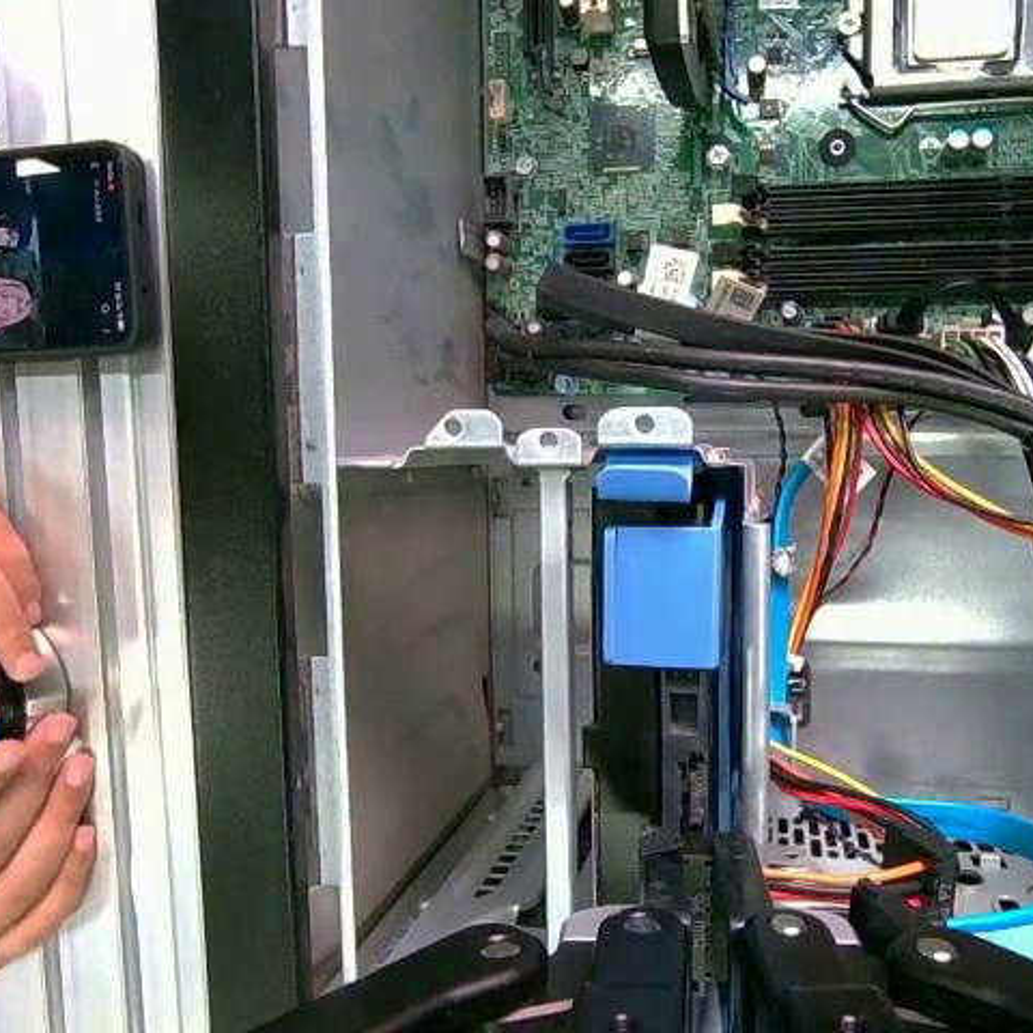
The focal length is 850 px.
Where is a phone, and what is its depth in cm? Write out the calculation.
Location: (52, 248)
Opposite edges: (55, 145), (55, 354)
Apparent size = 354 - 145 = 209 px
Actual size ~ 8.0 cm
Depth = focal length * actual size / apparent size = 850 * 8.0 / 209 = 32.5 cm
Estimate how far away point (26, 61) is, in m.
0.34
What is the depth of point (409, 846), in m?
0.23
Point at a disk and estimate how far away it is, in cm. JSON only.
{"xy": [661, 584], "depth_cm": 15.7}
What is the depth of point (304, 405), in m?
0.15
